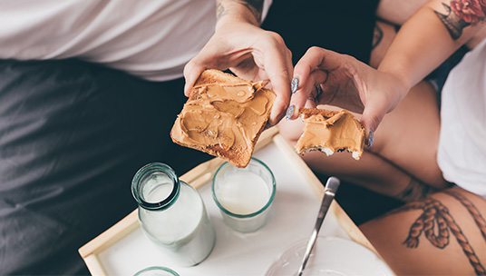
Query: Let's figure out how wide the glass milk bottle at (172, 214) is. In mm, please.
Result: Roughly 84 mm.
